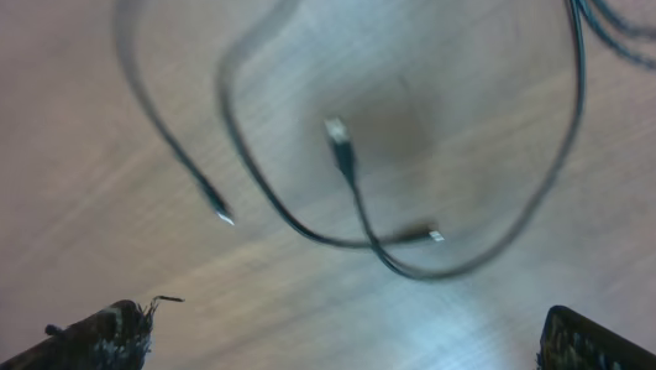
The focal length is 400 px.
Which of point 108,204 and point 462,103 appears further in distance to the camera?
point 108,204

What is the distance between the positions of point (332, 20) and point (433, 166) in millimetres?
131

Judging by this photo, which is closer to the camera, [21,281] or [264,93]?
[264,93]

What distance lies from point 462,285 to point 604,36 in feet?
0.705

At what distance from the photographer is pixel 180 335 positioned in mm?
363

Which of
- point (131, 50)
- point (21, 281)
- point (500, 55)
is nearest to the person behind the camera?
point (500, 55)

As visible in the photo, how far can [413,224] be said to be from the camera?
319 mm

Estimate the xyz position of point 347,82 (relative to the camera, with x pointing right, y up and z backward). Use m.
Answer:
(0.015, 0.076, -0.296)

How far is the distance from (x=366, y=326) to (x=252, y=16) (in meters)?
0.264

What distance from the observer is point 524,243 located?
1.033 feet

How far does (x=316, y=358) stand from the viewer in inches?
14.10

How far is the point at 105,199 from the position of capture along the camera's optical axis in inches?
13.24

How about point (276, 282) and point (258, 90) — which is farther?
point (276, 282)

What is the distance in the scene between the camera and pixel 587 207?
0.303m

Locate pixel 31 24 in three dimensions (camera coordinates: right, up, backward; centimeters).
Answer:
(-22.0, 11.9, -30.6)

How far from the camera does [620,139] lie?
28.8 cm

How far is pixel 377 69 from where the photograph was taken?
0.291 metres

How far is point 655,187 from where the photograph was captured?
294mm

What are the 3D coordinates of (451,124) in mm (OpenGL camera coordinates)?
(93, 46, -296)

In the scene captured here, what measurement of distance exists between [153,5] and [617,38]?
33.5 centimetres

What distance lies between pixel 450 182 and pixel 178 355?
0.283 meters

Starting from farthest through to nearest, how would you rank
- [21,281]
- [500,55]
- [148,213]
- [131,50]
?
[21,281] > [148,213] > [131,50] > [500,55]

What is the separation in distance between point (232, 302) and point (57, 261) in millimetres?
154
